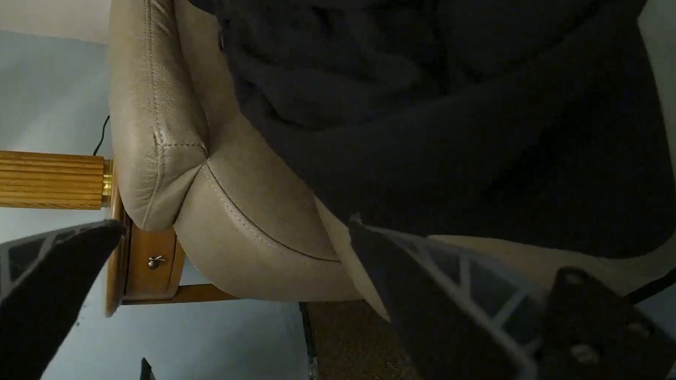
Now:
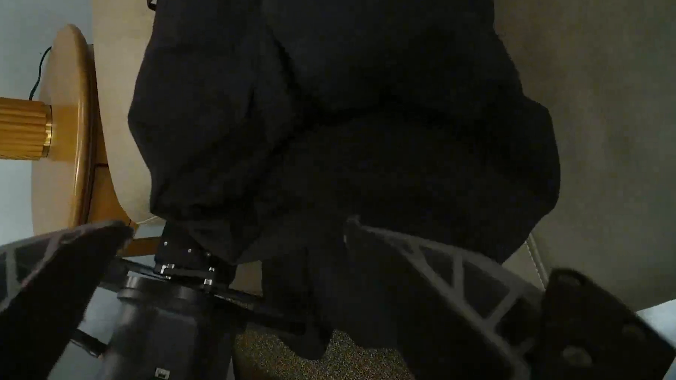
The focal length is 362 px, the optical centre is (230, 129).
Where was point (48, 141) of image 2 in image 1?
[106, 191]
